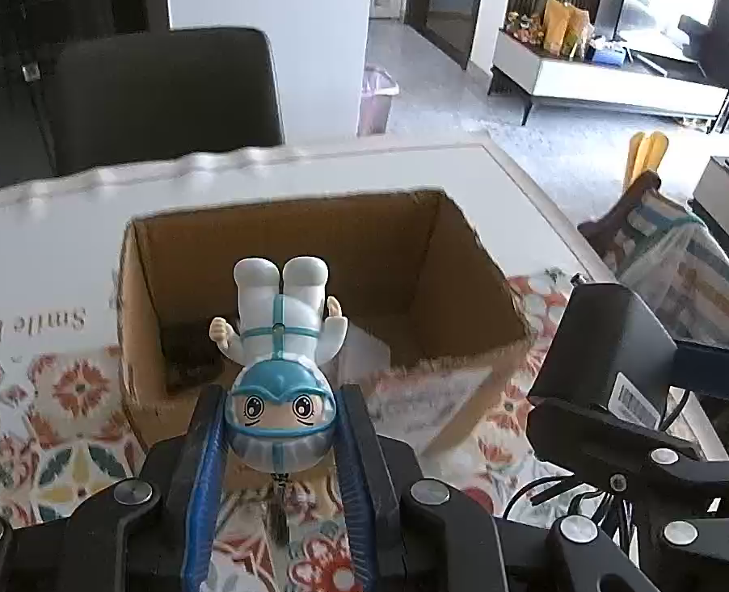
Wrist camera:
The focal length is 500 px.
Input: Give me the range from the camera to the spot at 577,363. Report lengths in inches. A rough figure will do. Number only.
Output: 5
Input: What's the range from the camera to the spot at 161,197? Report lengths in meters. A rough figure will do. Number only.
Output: 0.56
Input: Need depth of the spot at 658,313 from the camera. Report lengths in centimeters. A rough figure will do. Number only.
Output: 58
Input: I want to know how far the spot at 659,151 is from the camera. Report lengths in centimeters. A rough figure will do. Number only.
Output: 151
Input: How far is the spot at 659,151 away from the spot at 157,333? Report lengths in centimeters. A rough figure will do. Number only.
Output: 177
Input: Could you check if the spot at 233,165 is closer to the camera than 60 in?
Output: yep
